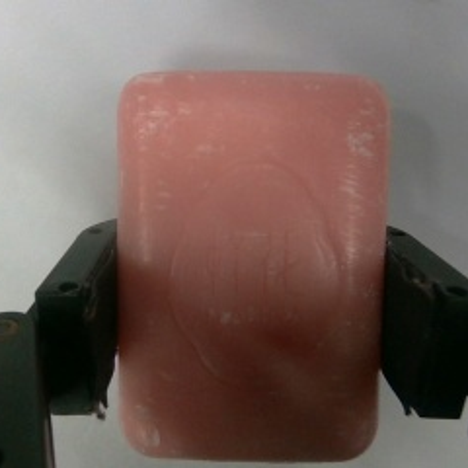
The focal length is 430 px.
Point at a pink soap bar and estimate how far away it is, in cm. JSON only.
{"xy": [254, 149], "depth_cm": 7.0}
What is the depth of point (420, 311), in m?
0.068
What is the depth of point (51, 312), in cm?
6.6
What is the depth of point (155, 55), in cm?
11.0
